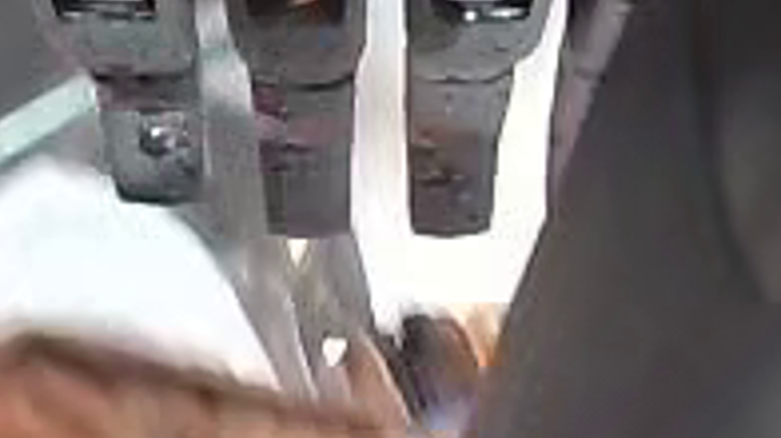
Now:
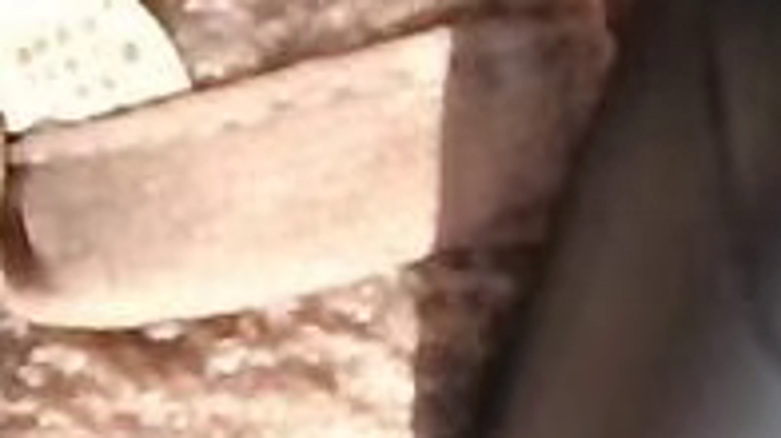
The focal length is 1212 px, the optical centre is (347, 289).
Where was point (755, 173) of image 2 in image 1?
on the gripper
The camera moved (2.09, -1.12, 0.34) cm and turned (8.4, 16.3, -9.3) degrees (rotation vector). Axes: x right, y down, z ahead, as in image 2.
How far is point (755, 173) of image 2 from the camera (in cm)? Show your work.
In image 1: it moves with the camera, so can't triangulate
Estimated depth ≈ 5.6 cm
